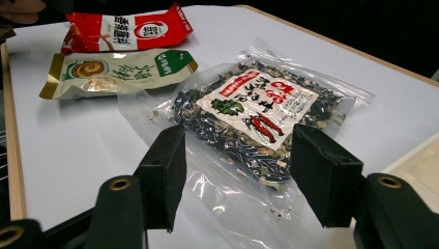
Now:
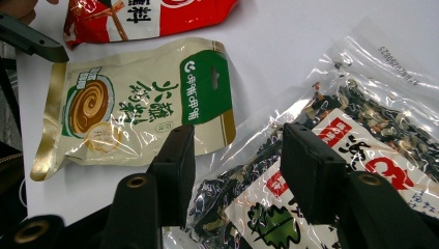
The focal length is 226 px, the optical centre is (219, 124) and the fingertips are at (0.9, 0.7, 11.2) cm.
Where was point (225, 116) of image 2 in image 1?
[190, 64]
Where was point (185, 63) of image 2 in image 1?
[158, 56]
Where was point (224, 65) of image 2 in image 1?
[185, 51]
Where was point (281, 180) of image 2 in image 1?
[227, 91]
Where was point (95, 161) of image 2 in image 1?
[95, 91]
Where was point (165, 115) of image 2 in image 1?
[146, 77]
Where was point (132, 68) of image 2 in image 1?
[118, 60]
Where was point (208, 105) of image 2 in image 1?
[177, 65]
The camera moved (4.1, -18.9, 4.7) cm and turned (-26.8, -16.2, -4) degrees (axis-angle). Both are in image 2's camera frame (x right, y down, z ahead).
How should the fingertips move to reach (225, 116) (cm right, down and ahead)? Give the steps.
Same point in image 1: (190, 64)
Lens distortion: small
With the camera's turn undone = (190, 64) rotated by (26.8, 16.2, 4) degrees = (267, -79)
Parallax in y = -79 − 116 = -195 px
Pixels from centre = -79 − 124 = -203 px
Depth = (focal length × move down − pixels from centre × move ahead) / parallax = (226 × (-18.9) − (-203) × 4.7) / (-195) = (-4271.4 − (-954.1)) / (-195) = -3317.3 / (-195) = 17.0 cm
Right of the camera = (x − centre x) × depth / focal length = (225 − 219) × 17.0 / 226 = 0.5 cm
Down from the camera = (y − centre y) × depth / focal length = (116 − 124) × 17.0 / 226 = -0.6 cm
Offset = (right, down, depth) − fingertips = (0.5, -0.6, 17.0) − (0.9, 0.7, 11.2) = (-0.4, -1.3, 5.8) cm
Is that point where the fingertips would close? no
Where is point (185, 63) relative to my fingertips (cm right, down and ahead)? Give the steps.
Same point in image 1: (158, 56)
Lens distortion: small
With the camera's turn undone = (158, 56) rotated by (26.8, 16.2, 4) degrees = (227, -88)
Parallax in y = -88 − 63 = -151 px
Pixels from centre = -88 − 124 = -212 px
Depth = (focal length × move down − pixels from centre × move ahead) / parallax = (226 × (-18.9) − (-212) × 4.7) / (-151) = (-4271.4 − (-996.4)) / (-151) = -3275 / (-151) = 21.7 cm
Right of the camera = (x − centre x) × depth / focal length = (185 − 219) × 21.7 / 226 = -3.3 cm
Down from the camera = (y − centre y) × depth / focal length = (63 − 124) × 21.7 / 226 = -5.9 cm
Offset = (right, down, depth) − fingertips = (-3.3, -5.9, 21.7) − (0.9, 0.7, 11.2) = (-4.2, -6.6, 10.5) cm
Is that point where the fingertips would close? no
